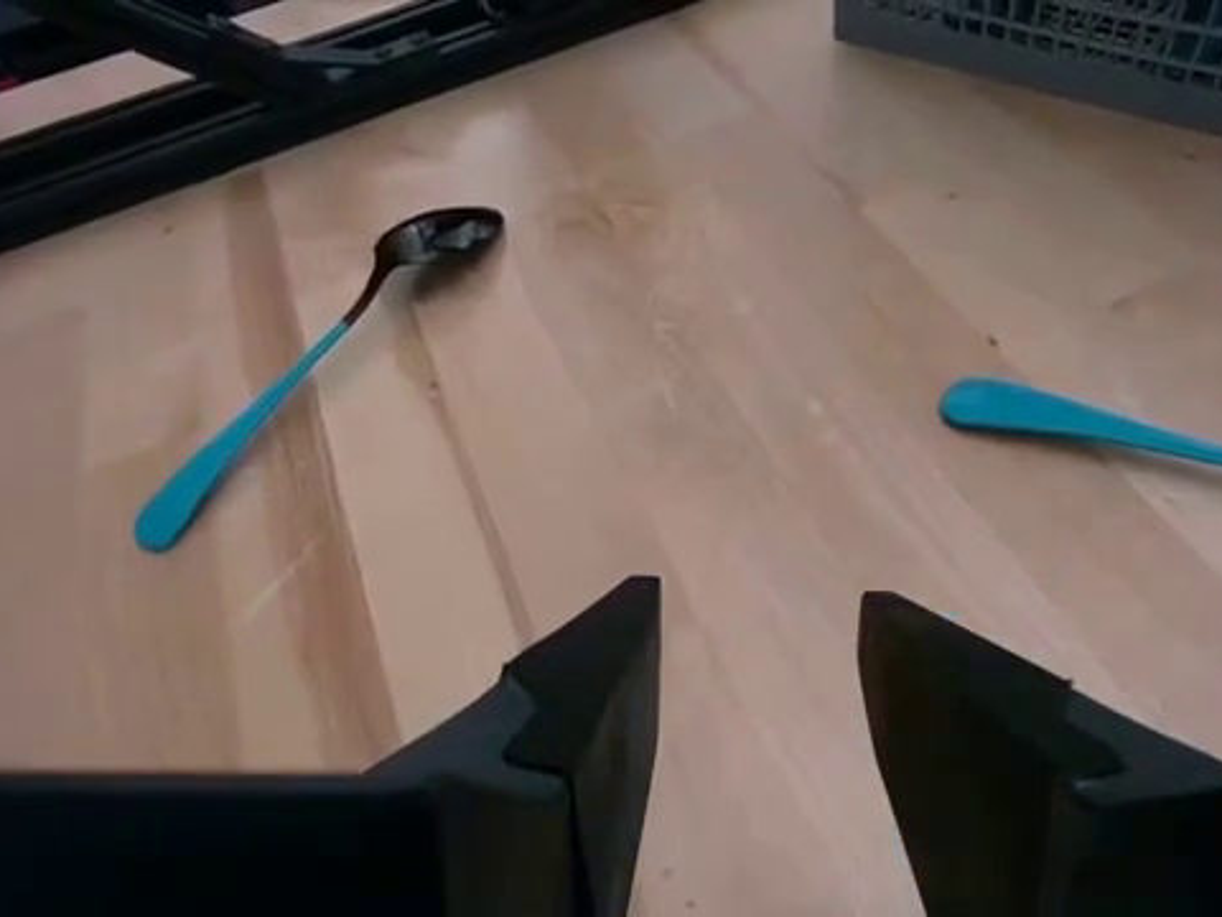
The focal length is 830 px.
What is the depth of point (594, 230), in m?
0.36
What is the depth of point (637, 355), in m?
0.32
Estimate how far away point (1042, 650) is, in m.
0.23
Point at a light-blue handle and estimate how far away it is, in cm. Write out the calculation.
Location: (171, 508)
Edges: (141, 546), (340, 324)
Span in pixels = sqrt((340 - 141)^2 + (546 - 324)^2) = 298 px
Actual span ≈ 10.9 cm
Depth = focal length * actual span / span in pixels = 830 * 10.9 / 298 = 30.4 cm
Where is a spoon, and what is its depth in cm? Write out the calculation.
Location: (444, 240)
Edges: (136, 522), (473, 207)
Span in pixels = sqrt((473 - 136)^2 + (522 - 207)^2) = 461 px
Actual span ≈ 18.4 cm
Depth = focal length * actual span / span in pixels = 830 * 18.4 / 461 = 33.1 cm
